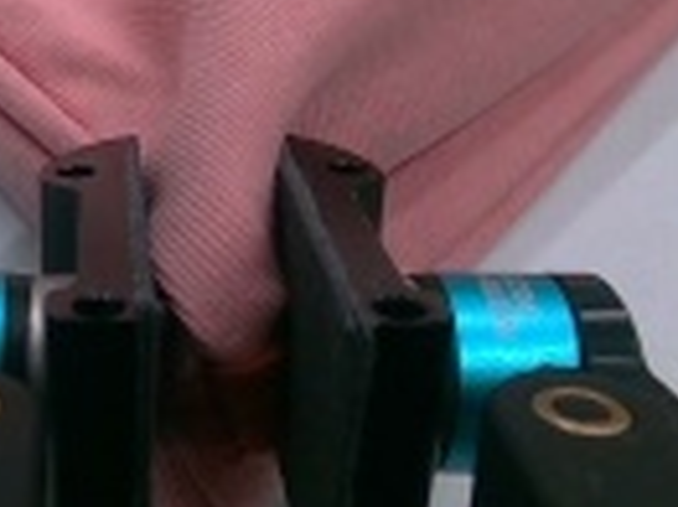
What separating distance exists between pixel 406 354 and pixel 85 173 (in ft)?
0.10

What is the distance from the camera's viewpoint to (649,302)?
0.433 feet

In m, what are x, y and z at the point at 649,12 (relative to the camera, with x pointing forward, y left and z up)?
(0.148, -0.037, 0.030)

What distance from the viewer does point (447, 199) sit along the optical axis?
117 mm

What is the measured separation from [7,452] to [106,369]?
1.2 cm

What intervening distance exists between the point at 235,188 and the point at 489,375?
27 millimetres

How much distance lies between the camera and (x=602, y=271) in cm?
13.0

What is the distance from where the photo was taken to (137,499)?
3.08 inches

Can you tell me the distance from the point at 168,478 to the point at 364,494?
0.02m

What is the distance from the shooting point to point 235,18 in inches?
3.99

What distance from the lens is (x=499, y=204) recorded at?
12.1 centimetres

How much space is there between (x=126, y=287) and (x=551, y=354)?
30mm

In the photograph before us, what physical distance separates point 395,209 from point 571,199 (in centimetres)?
2.5

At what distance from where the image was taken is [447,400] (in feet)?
0.27

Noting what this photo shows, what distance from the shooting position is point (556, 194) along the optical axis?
0.418 ft

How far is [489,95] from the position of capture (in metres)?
0.12

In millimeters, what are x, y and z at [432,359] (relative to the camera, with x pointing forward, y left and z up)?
(77, -6, -7)

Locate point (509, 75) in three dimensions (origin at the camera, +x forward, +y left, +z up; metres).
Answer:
(0.122, -0.017, 0.019)
